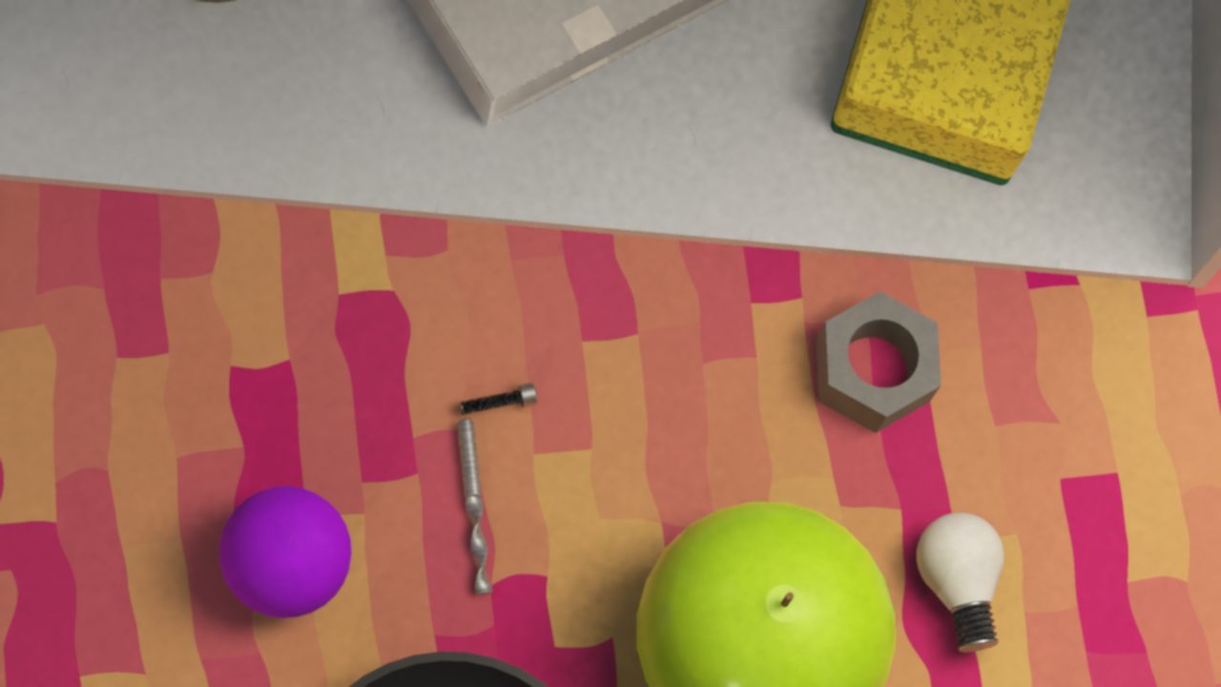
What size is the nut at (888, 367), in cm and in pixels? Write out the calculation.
Physical size ≈ 4.4 cm
Endpoints: (821, 330), (935, 393)
Apparent size = √((935 − 821)² + (393 − 330)²) = 130 px
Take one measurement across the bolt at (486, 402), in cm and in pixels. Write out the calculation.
Physical size ≈ 2.6 cm
Endpoints: (459, 408), (536, 393)
Apparent size = √((536 − 459)² + (408 − 393)²) = 78 px
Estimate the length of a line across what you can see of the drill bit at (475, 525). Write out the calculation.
Physical size ≈ 5.9 cm
Endpoints: (464, 419), (483, 593)
Apparent size = √((483 − 464)² + (593 − 419)²) = 175 px
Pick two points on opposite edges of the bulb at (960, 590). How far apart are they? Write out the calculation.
Physical size ≈ 4.5 cm
Endpoints: (960, 512), (960, 650)
Apparent size = 650 − 512 = 138 px
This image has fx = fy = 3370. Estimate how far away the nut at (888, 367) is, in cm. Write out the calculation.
Distance from the camera = focal length × physical size ÷ apparent size = 3370 × 4.4 ÷ 130 = 114.1 cm
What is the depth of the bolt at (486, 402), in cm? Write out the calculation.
Distance from the camera = focal length × physical size ÷ apparent size = 3370 × 2.6 ÷ 78 = 112.3 cm
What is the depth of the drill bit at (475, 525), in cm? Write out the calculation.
Distance from the camera = focal length × physical size ÷ apparent size = 3370 × 5.9 ÷ 175 = 113.6 cm
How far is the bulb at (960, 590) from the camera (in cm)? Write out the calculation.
Distance from the camera = focal length × physical size ÷ apparent size = 3370 × 4.5 ÷ 138 = 109.9 cm
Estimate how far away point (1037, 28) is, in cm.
115.5
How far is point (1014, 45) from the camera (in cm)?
115.2
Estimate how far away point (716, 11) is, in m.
1.182
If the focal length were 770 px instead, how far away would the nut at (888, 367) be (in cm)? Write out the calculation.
Distance from the camera = focal length × physical size ÷ apparent size = 770 × 4.4 ÷ 130 = 26.1 cm
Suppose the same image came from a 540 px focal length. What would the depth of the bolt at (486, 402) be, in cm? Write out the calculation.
Distance from the camera = focal length × physical size ÷ apparent size = 540 × 2.6 ÷ 78 = 18.0 cm
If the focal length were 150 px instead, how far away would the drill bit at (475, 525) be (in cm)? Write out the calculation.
Distance from the camera = focal length × physical size ÷ apparent size = 150 × 5.9 ÷ 175 = 5.1 cm
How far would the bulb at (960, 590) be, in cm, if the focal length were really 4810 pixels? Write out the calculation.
Distance from the camera = focal length × physical size ÷ apparent size = 4810 × 4.5 ÷ 138 = 156.8 cm
